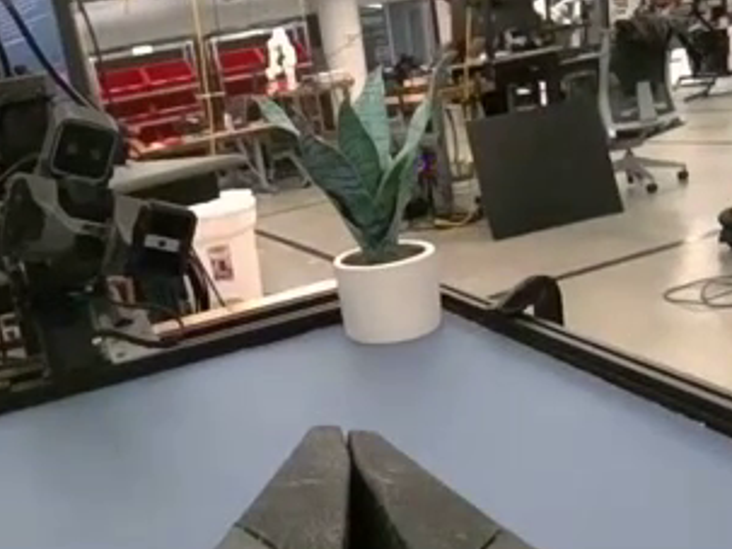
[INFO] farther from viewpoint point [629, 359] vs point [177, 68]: point [177, 68]
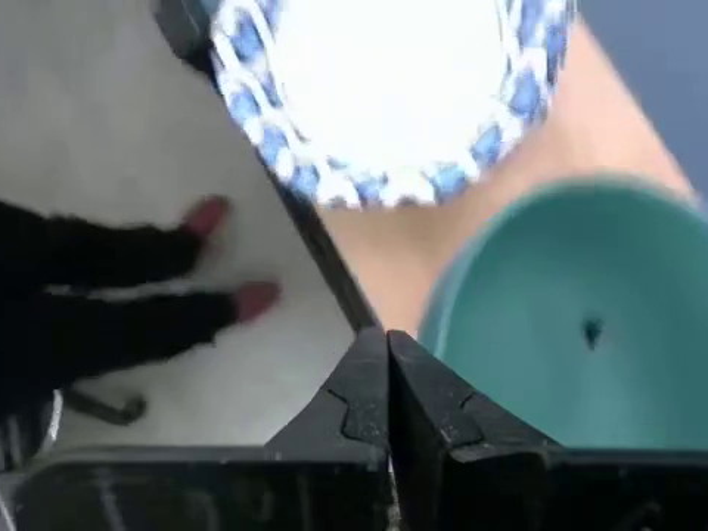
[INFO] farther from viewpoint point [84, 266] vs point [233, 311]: point [233, 311]
